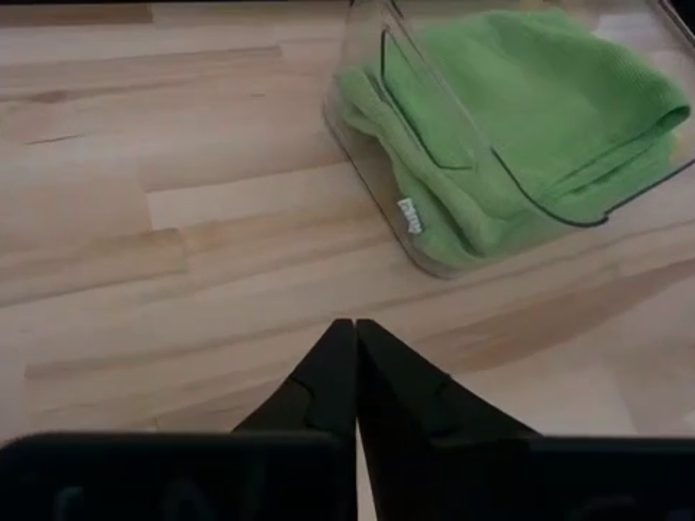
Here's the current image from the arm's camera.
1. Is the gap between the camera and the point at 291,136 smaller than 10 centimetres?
No.
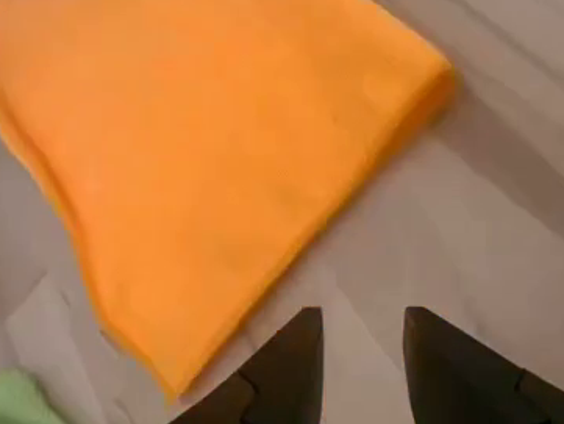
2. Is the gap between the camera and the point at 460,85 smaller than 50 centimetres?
Yes.
